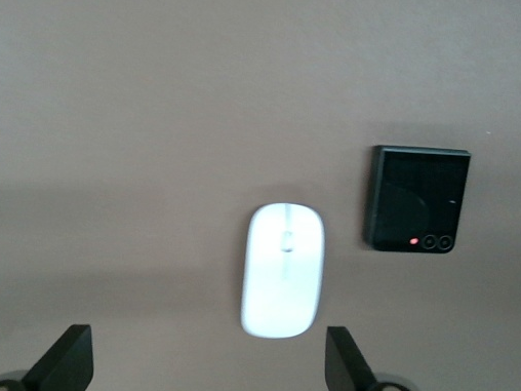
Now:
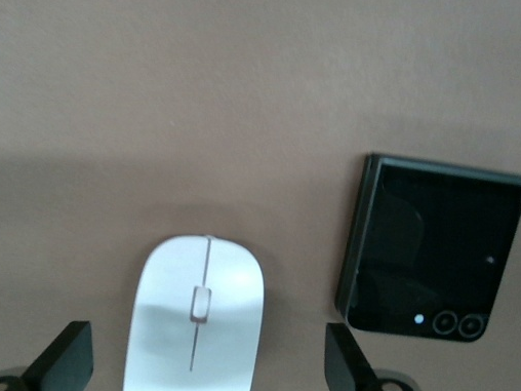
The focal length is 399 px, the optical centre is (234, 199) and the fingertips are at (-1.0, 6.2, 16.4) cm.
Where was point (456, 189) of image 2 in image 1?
[428, 162]
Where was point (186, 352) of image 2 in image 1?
[280, 271]
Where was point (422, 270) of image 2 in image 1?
[413, 211]
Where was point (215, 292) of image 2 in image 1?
[294, 234]
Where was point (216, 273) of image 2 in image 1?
[293, 223]
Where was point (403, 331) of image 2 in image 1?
[405, 250]
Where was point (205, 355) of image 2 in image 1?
[291, 272]
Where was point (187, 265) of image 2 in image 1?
[276, 220]
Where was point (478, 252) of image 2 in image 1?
[445, 198]
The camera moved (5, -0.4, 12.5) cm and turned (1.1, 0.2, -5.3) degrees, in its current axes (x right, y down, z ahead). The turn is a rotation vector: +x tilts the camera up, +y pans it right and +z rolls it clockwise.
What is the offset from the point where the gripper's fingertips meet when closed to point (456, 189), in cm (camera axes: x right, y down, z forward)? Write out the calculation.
Same point in image 1: (428, 162)
Lens distortion: small, but the parallax is too slight for a reliable depth
Depth ≈ 17.4 cm
Right of the camera = (x - centre x) · depth / focal length = (456 - 234) · 17.4 / 399 = 9.7 cm
Down from the camera = (y - centre y) · depth / focal length = (189 - 199) · 17.4 / 399 = -0.4 cm
From the fingertips = (right, down, depth) - fingertips = (9.7, -0.4, 17.4) - (-1.0, 6.2, 16.4) = (10.7, -6.6, 1.0) cm
Between the fingers? no
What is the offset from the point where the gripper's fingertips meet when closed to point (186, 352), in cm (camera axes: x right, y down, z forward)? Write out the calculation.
Same point in image 1: (280, 271)
Lens distortion: small
Corrected for the turn = (280, 271) rotated by (-1.1, -0.2, 5.3) degrees = (272, 283)
Disparity in x = 272 - 186 = 86 px
Pixels from centre = 272 - 234 = 38 px
Depth = (focal length · move right - pixels from centre · move ahead) / disparity = (399 · 5 - 38 · 12.5) / 86 = (1995 - 475) / 86 = 1520 / 86 = 17.7 cm
Right of the camera = (x - centre x) · depth / focal length = (186 - 234) · 17.7 / 399 = -2.1 cm
Down from the camera = (y - centre y) · depth / focal length = (352 - 199) · 17.7 / 399 = 6.8 cm
From the fingertips = (right, down, depth) - fingertips = (-2.1, 6.8, 17.7) - (-1.0, 6.2, 16.4) = (-1.1, 0.6, 1.3) cm
Between the fingers? maybe
